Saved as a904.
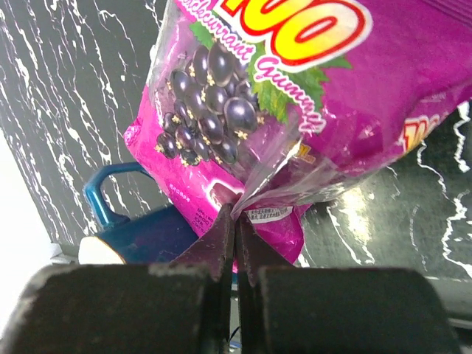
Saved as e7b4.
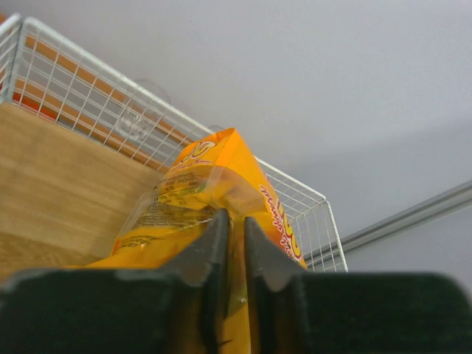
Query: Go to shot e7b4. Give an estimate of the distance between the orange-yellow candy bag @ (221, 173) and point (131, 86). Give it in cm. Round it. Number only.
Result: 11
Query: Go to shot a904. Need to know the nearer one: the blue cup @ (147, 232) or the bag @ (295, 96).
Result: bag
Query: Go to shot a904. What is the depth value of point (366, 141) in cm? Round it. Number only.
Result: 8
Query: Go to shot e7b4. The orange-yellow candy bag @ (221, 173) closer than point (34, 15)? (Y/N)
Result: Y
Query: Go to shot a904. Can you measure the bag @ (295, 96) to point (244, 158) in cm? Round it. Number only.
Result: 3
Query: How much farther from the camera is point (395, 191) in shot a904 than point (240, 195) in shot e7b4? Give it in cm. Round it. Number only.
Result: 2
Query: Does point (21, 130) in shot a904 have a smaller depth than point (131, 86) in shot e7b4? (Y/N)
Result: N
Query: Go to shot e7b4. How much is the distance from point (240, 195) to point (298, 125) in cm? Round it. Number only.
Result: 39
